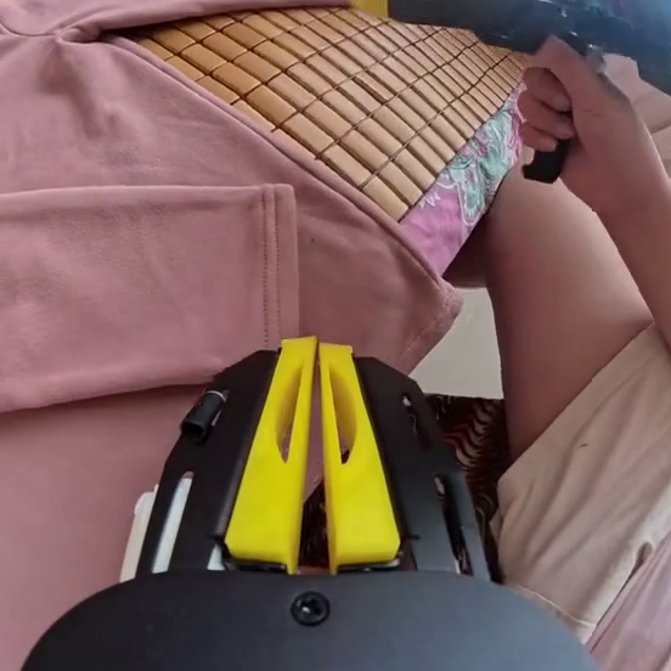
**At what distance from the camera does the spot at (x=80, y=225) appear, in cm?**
19.3 cm, roughly.

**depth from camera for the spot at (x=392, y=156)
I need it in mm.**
Looks like 300 mm.

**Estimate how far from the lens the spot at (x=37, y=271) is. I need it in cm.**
Its depth is about 18.0 cm.

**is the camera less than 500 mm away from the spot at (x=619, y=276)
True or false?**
True.

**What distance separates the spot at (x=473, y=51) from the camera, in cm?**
I'd estimate 38.0 cm.

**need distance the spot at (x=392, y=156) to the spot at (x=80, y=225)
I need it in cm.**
roughly 27.1 cm

